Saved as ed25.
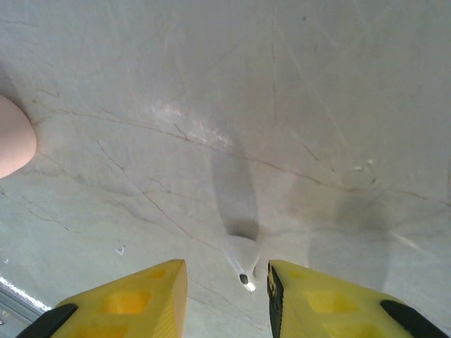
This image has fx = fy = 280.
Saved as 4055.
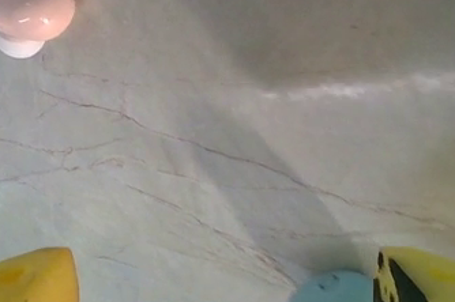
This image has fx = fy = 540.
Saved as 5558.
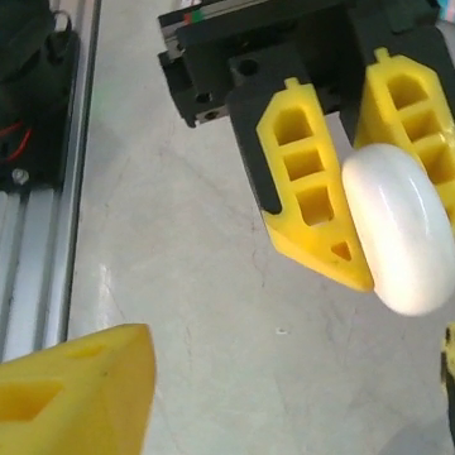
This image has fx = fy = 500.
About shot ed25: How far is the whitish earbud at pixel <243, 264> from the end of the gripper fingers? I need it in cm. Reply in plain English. Distance is 2.8 cm.
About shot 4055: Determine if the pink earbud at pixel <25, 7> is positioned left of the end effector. Yes.
